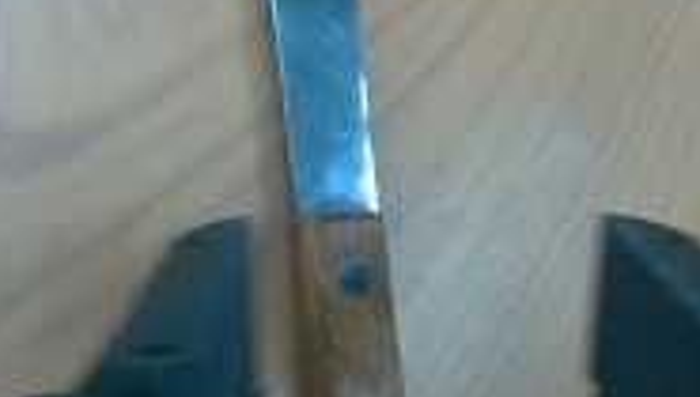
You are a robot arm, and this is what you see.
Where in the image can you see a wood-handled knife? (338, 240)
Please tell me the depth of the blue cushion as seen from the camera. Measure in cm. This image doesn't seem to have a blue cushion in it.
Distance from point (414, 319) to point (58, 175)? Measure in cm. 6.1 centimetres
